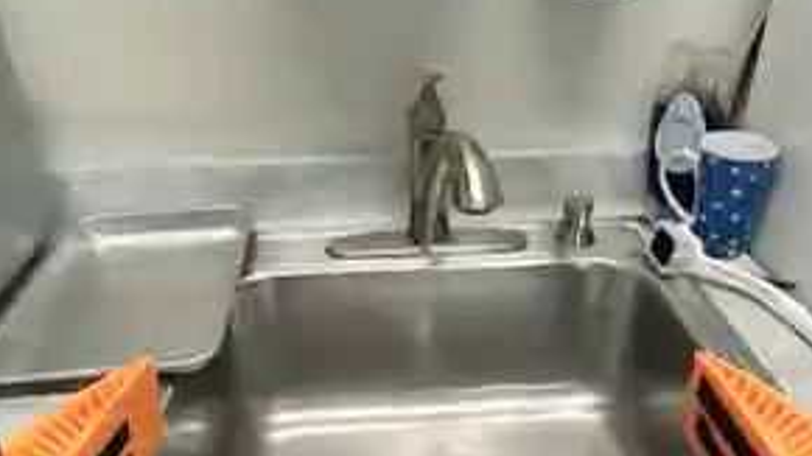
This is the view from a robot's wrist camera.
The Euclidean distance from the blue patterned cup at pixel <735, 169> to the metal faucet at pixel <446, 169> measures 35.8 cm.
